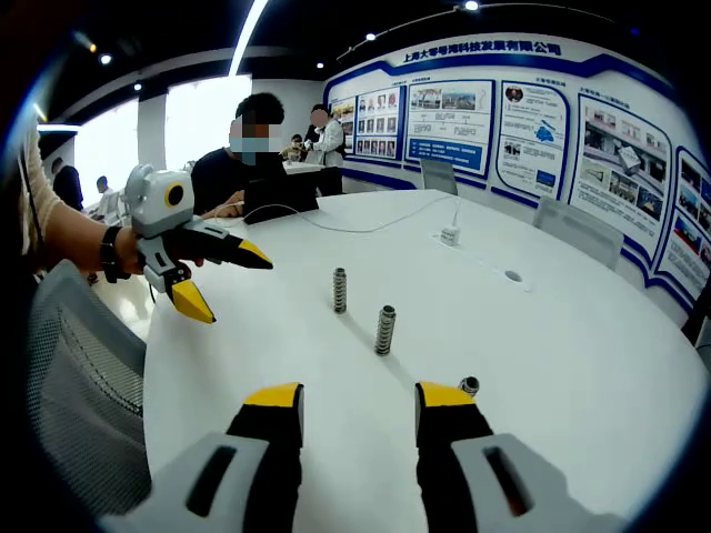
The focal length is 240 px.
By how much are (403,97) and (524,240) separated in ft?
9.024

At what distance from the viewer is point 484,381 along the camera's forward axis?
198 millimetres

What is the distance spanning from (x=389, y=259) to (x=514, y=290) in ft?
0.777

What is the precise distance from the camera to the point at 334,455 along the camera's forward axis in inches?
5.46

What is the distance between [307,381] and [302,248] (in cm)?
29.6

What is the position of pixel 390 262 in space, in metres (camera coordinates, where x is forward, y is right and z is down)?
(0.408, 0.053, -0.022)

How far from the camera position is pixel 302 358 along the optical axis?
22.3cm

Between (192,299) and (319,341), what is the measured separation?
0.455 ft

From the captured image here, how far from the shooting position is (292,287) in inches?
13.05

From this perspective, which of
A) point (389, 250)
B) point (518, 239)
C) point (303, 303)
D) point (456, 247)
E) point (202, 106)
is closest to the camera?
point (303, 303)

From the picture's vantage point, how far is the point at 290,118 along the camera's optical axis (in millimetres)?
3729

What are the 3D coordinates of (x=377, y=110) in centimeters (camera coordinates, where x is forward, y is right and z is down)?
(278.6, 24.9, -238.3)

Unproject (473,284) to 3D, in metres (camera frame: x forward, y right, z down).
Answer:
(0.358, 0.189, 0.016)

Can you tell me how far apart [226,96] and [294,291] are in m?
4.702

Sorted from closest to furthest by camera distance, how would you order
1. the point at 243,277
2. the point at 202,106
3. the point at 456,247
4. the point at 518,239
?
the point at 243,277 → the point at 456,247 → the point at 518,239 → the point at 202,106

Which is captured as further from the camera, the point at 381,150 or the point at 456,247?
the point at 381,150

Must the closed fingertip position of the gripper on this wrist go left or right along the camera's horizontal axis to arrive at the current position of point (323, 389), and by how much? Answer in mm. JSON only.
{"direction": "left", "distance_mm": 37}

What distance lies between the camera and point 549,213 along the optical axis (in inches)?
27.56

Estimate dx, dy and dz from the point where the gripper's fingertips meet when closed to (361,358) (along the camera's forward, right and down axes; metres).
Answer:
(0.103, -0.002, 0.023)

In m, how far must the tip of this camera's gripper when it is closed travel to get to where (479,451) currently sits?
0.087

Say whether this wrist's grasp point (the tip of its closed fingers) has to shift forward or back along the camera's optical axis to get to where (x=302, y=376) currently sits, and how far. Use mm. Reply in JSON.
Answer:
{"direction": "forward", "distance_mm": 77}

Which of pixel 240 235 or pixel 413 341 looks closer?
pixel 413 341

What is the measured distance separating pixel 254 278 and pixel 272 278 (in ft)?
0.100

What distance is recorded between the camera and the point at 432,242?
49.8 centimetres

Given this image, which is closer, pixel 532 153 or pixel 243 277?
pixel 243 277

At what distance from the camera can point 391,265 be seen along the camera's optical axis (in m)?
0.399

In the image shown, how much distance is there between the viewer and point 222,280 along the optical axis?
0.335 meters
